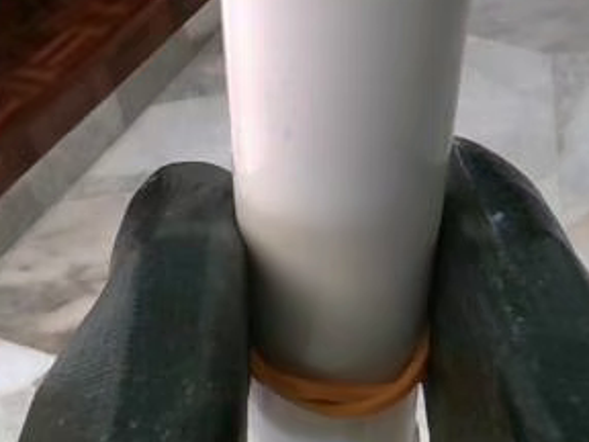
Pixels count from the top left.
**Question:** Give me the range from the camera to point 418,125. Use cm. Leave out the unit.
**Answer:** 6.9

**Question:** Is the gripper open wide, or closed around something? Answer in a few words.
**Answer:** Closed around a cylinder

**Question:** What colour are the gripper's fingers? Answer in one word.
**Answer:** Black

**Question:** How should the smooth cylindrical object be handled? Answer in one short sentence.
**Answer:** Grip it firmly from both sides so it doesn't slip or roll.

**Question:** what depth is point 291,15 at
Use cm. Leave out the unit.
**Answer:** 6.3

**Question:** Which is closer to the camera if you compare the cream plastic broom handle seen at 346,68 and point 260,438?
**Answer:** cream plastic broom handle seen at 346,68

